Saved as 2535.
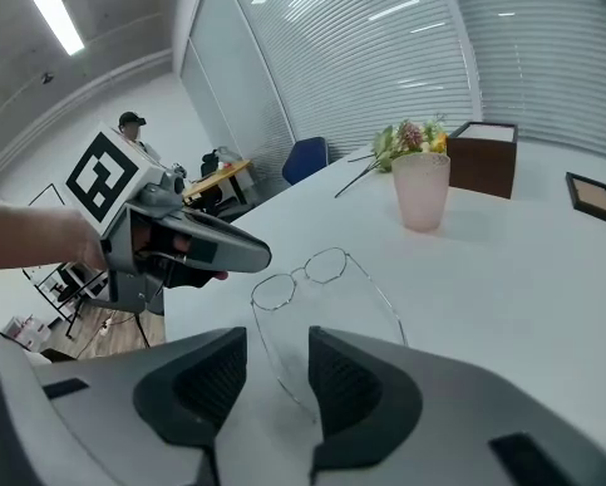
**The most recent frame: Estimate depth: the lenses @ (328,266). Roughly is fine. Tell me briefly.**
Around 11 inches.

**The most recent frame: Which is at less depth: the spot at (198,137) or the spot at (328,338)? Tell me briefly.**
I'd say the spot at (328,338).

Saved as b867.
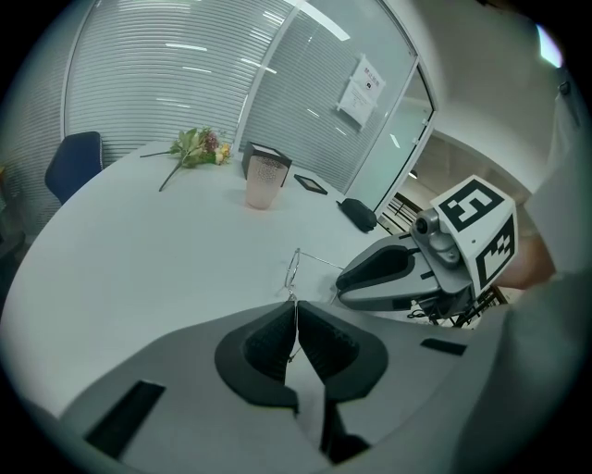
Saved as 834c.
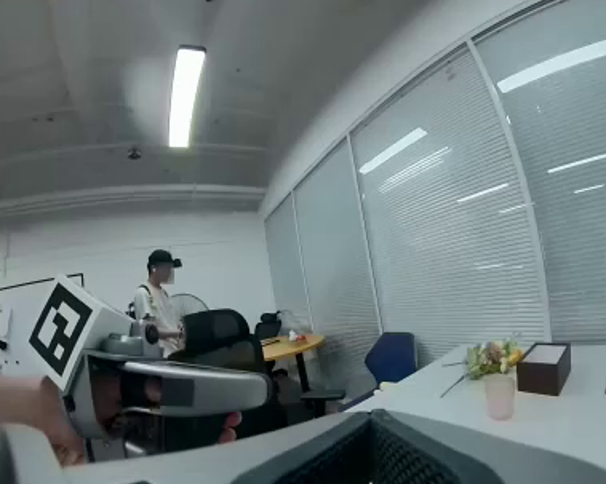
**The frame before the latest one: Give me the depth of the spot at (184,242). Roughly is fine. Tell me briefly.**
Somewhere near 6 inches.

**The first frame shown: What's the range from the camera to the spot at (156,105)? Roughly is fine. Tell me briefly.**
Roughly 83 inches from the viewpoint.

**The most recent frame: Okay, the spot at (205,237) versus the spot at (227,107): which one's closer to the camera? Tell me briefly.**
Going with the spot at (227,107).

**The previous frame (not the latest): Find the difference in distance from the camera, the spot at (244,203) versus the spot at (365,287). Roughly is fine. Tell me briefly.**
6 inches, approximately.

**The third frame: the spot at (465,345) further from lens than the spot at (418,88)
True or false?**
False

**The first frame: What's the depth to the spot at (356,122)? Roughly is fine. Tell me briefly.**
Depth: 34 inches.

